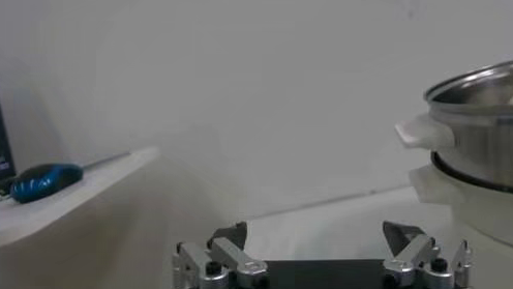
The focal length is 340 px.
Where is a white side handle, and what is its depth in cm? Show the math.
Location: (424, 134)
Edges: (402, 142), (448, 126)
Size in the image = √((448 - 402)² + (142 - 126)²) = 49 px
Physical size ≈ 4.4 cm
Distance = focal length × physical size / size in the image = 340 × 4.4 / 49 = 30.5 cm
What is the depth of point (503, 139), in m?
0.270
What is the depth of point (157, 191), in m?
0.763
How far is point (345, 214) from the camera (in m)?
0.654
